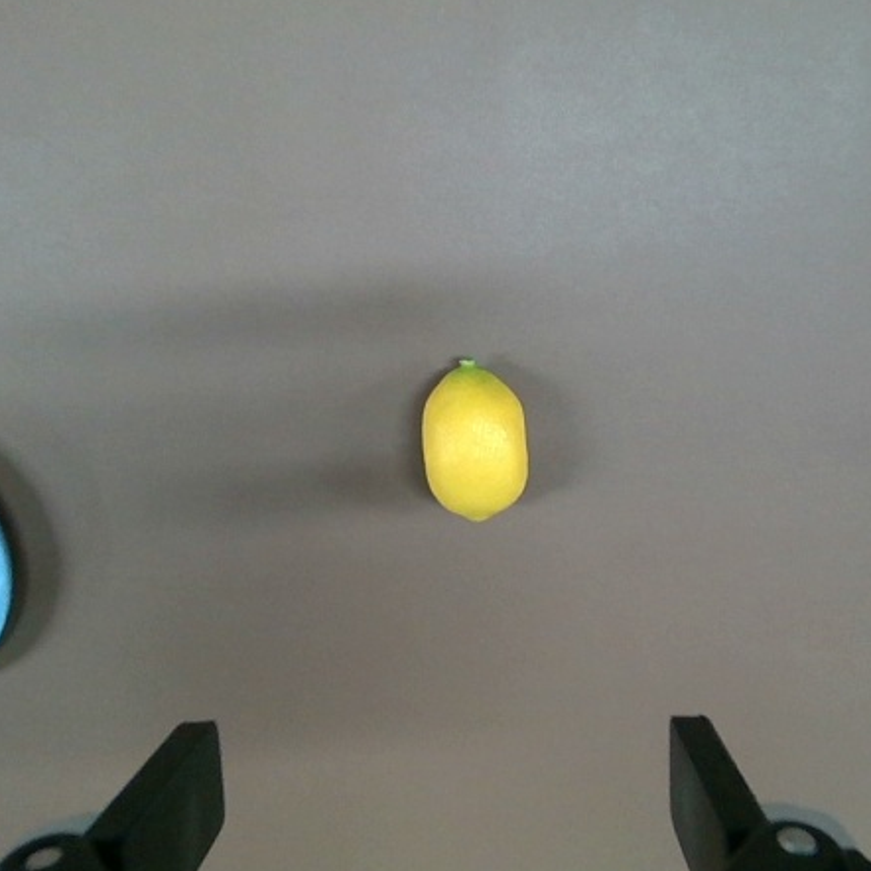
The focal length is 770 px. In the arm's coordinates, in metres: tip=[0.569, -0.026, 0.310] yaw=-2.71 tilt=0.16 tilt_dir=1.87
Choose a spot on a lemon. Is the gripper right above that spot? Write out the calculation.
Lemon: pixel (473, 412)
Where the gripper would land: (482, 428)
Offset right in the picture ≈ -0.004 m
Offset up in the picture ≈ 0.007 m
Picture right, in the arm's axes = (cos(yaw), sin(yaw)) = (cos(-2.71), sin(-2.71)) = (-0.908, -0.418)
Picture up, in the arm's axes = (-sin(yaw), cos(yaw)) = (0.418, -0.908)
Move = offset right · picture right + offset up · picture up = -0.004 · (-0.908, -0.418) + 0.007 · (0.418, -0.908) = (0.007, -0.005) m
Goal = tip + move = (0.569, -0.026) + (0.007, -0.005) = (0.576, -0.031) m
Length of the move = √(0.007² + (-0.005)²) = 0.009 m
Lined up (within 0.02 m)? 0.009 < 0.02, so yes
